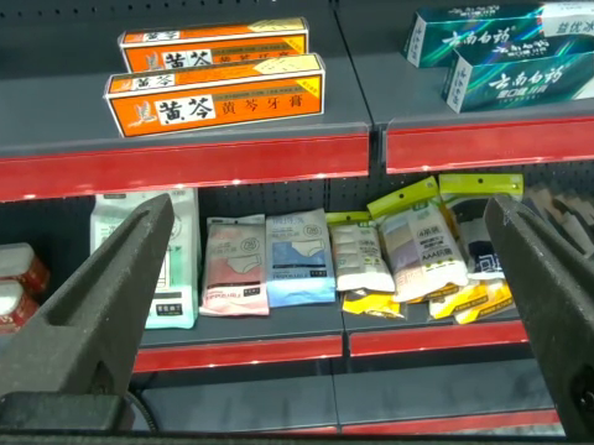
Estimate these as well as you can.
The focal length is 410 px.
So how far away from us is the green boxes seen at column 520, row 48 in this picture?
Answer: 0.364 m
Which one is closer to the lens, pixel column 331, row 84 or pixel column 316, row 351, in this image?
Answer: Pixel column 331, row 84
Distance of the orange boxes seen at column 217, row 97 from the lens?
Answer: 0.350 m
how far behind pixel column 558, row 155, depth-wise, is pixel column 218, row 273?
Answer: 0.336 m
depth of pixel column 191, row 202
Answer: 0.708 m
distance from camera to pixel column 360, row 19?
Answer: 0.540 m
Find the distance between the green boxes seen at column 520, row 48 and the orange boxes seen at column 217, row 97.
Answer: 0.272 m
